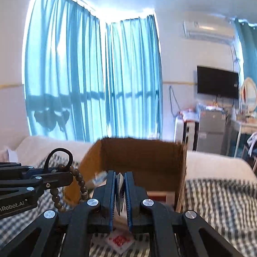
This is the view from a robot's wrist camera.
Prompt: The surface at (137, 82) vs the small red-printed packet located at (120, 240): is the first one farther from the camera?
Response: Yep.

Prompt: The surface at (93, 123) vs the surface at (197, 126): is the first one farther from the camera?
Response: Yep.

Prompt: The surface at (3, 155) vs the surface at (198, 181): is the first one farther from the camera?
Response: Yep.

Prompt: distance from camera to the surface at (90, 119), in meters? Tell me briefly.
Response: 1.94 m, roughly.

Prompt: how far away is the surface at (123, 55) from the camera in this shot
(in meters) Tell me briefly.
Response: Looks like 2.19 m.

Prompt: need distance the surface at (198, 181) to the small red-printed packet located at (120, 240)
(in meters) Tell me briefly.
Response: Best guess: 0.30 m.

